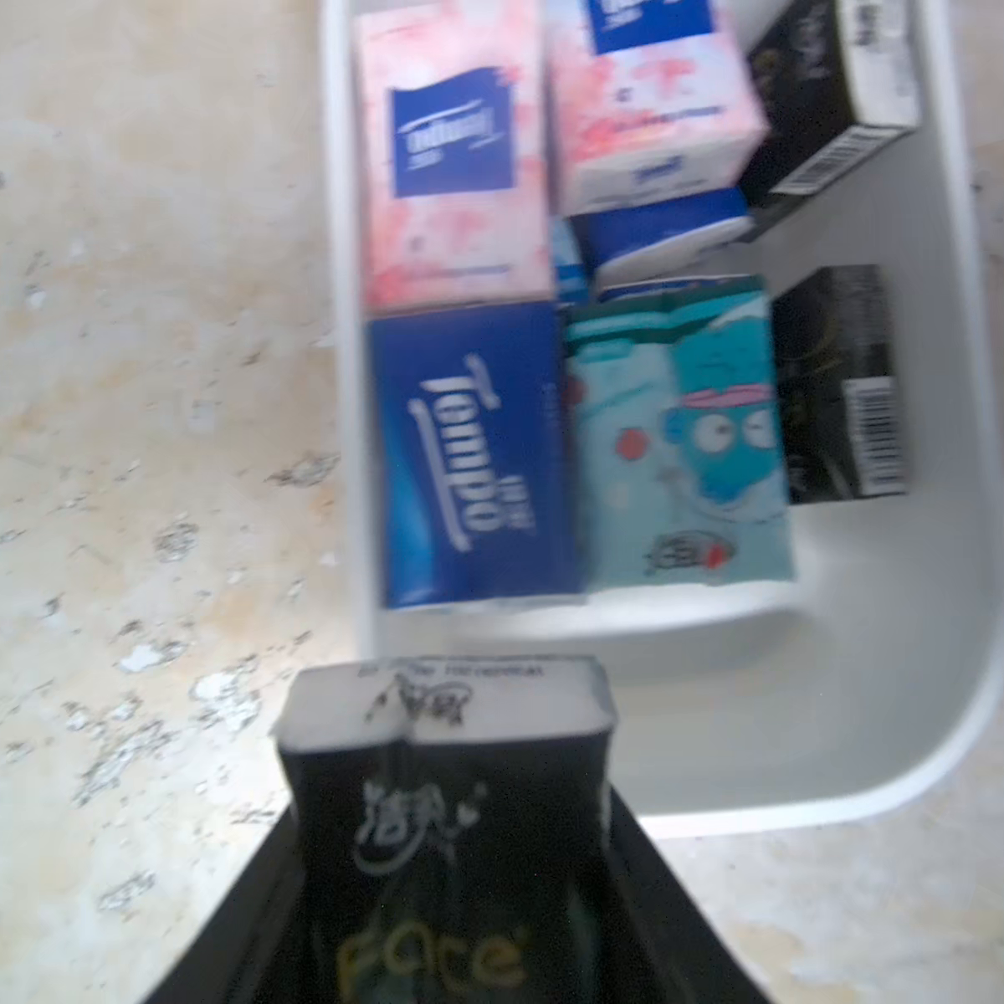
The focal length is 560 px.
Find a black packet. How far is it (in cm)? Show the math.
Location: (829, 315)
Edge pixels: (824, 267), (849, 498)
Size in pixels = sqrt((849 - 824)^2 + (498 - 267)^2) = 232 px
Actual size: about 6.0 cm
Depth = focal length * actual size / size in pixels = 560 * 6.0 / 232 = 14.5 cm
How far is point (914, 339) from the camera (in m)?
0.152
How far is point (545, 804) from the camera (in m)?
0.068
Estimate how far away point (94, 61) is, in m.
0.212
